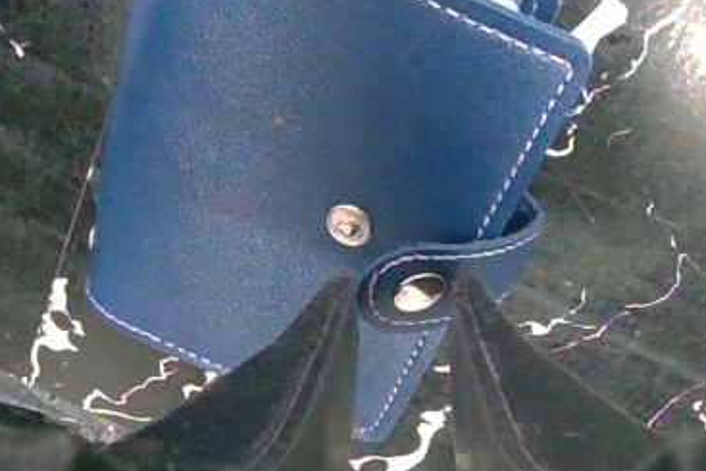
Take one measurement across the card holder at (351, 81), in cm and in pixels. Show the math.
Actual size ≈ 8.2 cm
Edges: (119, 72), (537, 234)
Size in the image = √((537 - 119)² + (234 - 72)²) = 448 px
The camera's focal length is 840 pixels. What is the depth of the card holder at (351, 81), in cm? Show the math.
Depth = focal length · actual size / size in the image = 840 · 8.2 / 448 = 15.4 cm
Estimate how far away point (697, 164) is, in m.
0.161
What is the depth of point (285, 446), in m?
0.073
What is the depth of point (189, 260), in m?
0.171
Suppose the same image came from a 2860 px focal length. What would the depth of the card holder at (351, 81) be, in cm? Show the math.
Depth = focal length · actual size / size in the image = 2860 · 8.2 / 448 = 52.3 cm
